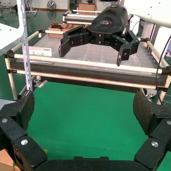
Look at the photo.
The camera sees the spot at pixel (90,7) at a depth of 387 cm.
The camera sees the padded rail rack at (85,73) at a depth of 98 cm.
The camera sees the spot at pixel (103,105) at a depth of 71 cm.
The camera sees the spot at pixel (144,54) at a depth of 126 cm.
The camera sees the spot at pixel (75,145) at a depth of 52 cm.
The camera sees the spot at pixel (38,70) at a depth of 100 cm.
